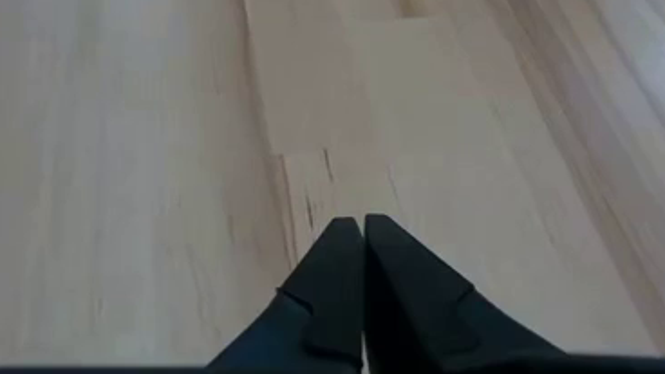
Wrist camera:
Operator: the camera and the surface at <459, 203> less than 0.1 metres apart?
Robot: no
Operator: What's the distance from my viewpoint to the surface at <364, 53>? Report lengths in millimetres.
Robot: 254 millimetres
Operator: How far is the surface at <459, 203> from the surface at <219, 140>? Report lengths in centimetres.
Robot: 9.3 centimetres
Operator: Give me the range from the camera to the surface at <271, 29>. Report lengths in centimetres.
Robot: 25.7 centimetres
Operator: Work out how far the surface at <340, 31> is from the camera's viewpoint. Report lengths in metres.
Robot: 0.260 metres
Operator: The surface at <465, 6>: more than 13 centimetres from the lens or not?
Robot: yes
